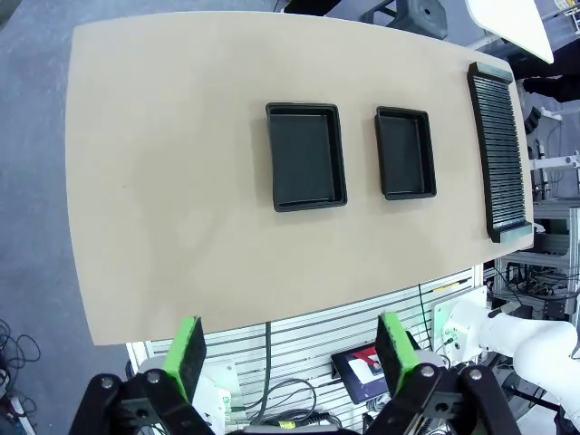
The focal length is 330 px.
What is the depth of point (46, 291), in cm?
115.0
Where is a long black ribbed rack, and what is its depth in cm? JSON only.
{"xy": [488, 81], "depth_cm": 72.9}
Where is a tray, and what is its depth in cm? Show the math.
Position in the image: (304, 130)
Endpoints: (272, 157), (341, 152)
Apparent size = √((341 - 272)² + (157 - 152)²) = 69 px
Physical size ≈ 12.7 cm
Distance = focal length × physical size / apparent size = 330 × 12.7 / 69 = 60.7 cm
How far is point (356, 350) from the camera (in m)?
0.79
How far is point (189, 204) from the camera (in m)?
0.53
